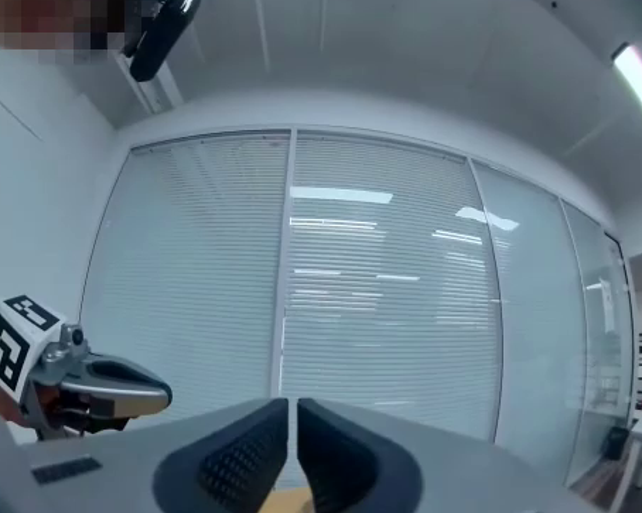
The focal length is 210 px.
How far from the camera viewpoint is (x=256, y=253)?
88.8 cm

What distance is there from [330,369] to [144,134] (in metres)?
1.823

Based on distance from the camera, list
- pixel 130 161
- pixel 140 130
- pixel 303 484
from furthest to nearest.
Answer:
pixel 140 130
pixel 130 161
pixel 303 484

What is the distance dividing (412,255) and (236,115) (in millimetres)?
1293

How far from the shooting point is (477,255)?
1.017 m

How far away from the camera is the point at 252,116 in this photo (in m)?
1.184

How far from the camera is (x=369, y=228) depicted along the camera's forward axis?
0.990 meters

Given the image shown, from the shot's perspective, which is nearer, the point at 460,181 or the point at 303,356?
the point at 303,356

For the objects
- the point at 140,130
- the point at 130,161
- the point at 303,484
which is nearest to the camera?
the point at 303,484

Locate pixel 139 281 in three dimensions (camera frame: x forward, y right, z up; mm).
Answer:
(777, -840, -89)

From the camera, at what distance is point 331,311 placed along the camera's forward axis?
839mm

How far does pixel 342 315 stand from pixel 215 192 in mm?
841

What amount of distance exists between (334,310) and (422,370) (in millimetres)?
464

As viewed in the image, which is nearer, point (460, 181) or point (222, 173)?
point (222, 173)

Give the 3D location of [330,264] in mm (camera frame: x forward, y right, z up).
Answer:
(907, 40, -35)

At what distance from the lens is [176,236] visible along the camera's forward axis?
2.872 feet

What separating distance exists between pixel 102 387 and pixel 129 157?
5.286 feet

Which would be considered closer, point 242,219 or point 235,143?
point 242,219

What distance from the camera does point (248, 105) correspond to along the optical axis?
1.227 metres

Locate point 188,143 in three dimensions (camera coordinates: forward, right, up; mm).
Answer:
(1094, -763, 715)

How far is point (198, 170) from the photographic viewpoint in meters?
1.023

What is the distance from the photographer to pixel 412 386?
76.5 centimetres

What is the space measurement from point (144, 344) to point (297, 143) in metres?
1.266
